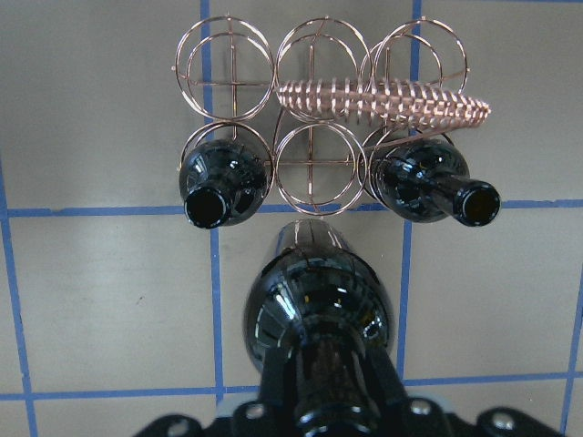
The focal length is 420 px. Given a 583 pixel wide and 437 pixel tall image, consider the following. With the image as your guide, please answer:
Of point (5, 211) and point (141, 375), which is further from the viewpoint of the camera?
point (141, 375)

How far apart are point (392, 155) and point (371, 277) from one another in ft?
0.645

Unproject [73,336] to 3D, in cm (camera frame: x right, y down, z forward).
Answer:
(-28.1, 15.2, 52.7)

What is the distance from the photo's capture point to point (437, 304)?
54.4cm

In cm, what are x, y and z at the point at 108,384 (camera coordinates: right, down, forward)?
(-24.3, 21.8, 54.2)

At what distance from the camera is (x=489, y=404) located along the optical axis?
0.578 meters

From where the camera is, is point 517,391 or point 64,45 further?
point 517,391

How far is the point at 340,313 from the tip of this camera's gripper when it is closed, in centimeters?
2.3

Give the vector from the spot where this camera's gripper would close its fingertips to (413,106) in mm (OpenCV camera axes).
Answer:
(38, -106, 17)

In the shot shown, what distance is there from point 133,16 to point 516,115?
1.487 feet

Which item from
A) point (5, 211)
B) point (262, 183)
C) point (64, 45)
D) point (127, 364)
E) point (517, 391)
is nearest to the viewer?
point (262, 183)

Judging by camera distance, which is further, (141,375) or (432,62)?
(141,375)

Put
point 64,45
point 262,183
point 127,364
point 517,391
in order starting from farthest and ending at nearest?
point 517,391, point 127,364, point 64,45, point 262,183

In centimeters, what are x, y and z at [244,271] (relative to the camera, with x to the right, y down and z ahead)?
(-6.5, 6.9, 52.2)

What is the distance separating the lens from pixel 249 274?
1.717 feet

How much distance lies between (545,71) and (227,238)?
0.427m

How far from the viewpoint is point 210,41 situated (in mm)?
468

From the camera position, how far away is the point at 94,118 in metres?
0.478

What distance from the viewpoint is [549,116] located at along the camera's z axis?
1.655 feet

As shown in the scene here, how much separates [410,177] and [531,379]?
0.416 m

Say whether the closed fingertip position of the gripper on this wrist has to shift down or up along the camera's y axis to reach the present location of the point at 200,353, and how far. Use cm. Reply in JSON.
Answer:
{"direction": "down", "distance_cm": 11.7}

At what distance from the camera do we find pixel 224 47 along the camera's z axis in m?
0.470

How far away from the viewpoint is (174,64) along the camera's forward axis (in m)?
0.471

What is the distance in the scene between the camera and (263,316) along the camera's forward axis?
0.181 metres

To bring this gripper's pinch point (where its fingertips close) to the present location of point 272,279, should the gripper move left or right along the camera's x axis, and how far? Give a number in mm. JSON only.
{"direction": "left", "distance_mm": 22}

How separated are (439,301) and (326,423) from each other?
478 millimetres

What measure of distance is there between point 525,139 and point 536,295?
204mm
